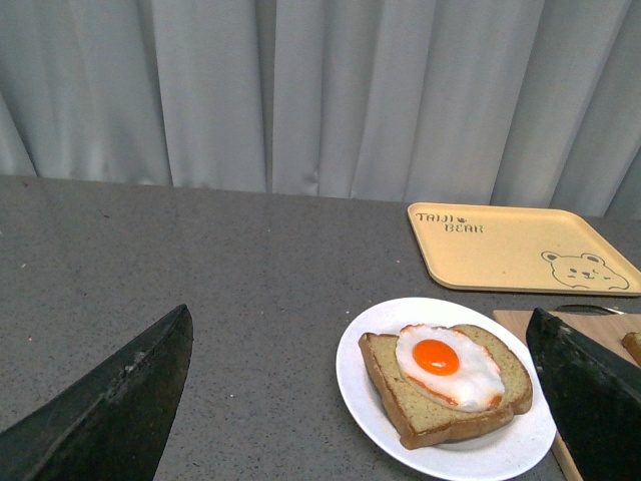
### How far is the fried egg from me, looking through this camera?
339mm

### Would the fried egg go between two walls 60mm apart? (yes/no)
no

